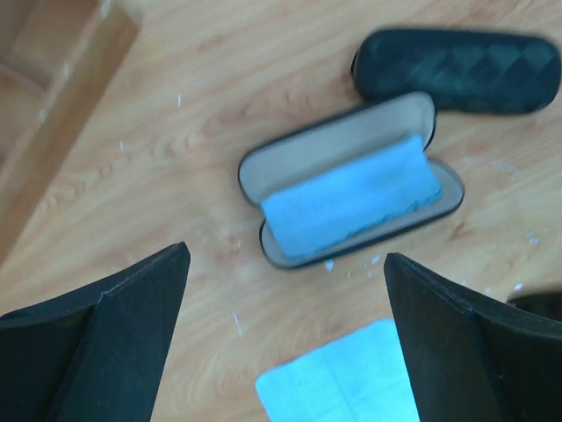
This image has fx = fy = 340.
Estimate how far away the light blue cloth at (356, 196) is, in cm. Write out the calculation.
Physical size ≈ 13.9 cm
Endpoints: (272, 233), (429, 165)
Size in pixels = √((429 − 272)² + (233 − 165)²) = 171 px
Distance from the camera = focal length × physical size / size in pixels = 340 × 13.9 / 171 = 27.6 cm
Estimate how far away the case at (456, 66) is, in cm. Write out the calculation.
Physical size ≈ 5.7 cm
Endpoints: (453, 109), (459, 30)
Size in pixels = √((459 − 453)² + (109 − 30)²) = 79 px
Distance from the camera = focal length × physical size / size in pixels = 340 × 5.7 / 79 = 24.5 cm
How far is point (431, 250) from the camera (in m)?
0.296
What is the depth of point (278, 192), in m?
0.282
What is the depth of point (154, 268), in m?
0.114
